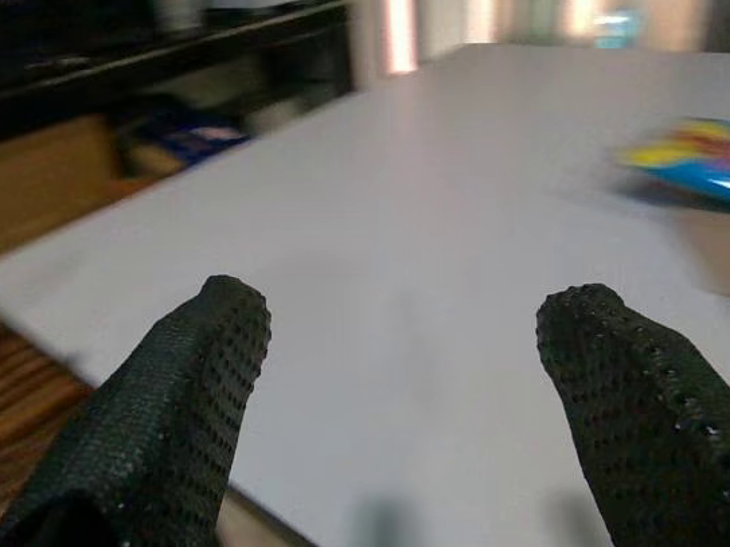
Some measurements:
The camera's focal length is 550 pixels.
[INFO] the wrapper near (x=725, y=163) camera range (cm): 30.2
[INFO] the spot at (x=164, y=467) camera depth (cm): 6.1
[INFO] farther target (the spot at (x=549, y=522), the spot at (x=420, y=350)): spot at (x=420, y=350)
[INFO] the spot at (x=86, y=304) depth from viewpoint (cm): 31.5
[INFO] d(the wrapper near (x=725, y=163), the spot at (x=86, y=304)) (cm): 37.2
[INFO] shallower of the spot at (x=155, y=336) and the spot at (x=365, y=532): spot at (x=155, y=336)
[INFO] sensor-to-spot at (x=675, y=479) distance (cm): 6.4
